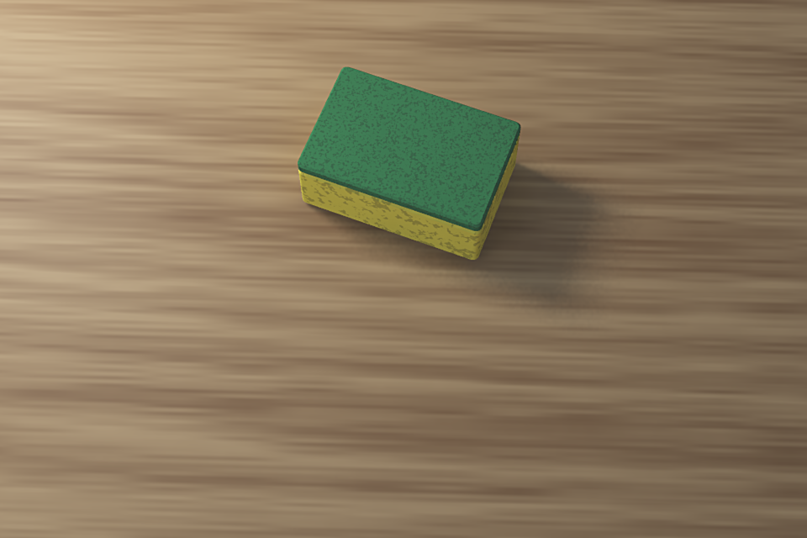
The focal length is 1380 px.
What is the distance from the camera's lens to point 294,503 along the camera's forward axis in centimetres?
58.7

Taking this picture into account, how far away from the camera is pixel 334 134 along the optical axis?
2.036 ft

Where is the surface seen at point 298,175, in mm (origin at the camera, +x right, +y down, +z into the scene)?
(-50, -45, 653)

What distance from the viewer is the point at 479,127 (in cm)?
62.2

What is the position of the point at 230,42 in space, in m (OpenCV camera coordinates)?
(-0.086, -0.113, 0.685)

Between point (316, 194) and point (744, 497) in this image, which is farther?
point (316, 194)

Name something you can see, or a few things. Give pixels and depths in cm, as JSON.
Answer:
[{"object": "sponge", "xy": [408, 162], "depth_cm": 61.4}]

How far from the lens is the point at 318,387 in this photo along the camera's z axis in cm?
60.9

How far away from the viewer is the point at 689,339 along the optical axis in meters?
0.618

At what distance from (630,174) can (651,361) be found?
95 millimetres

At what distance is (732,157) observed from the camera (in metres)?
0.657

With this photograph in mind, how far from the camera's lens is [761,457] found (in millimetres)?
595

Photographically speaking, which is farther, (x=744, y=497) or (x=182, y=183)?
(x=182, y=183)

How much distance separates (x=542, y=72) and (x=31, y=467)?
1.000ft

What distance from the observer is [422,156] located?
61.6 centimetres

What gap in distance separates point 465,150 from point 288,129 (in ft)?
0.317

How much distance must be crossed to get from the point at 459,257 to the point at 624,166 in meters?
0.093
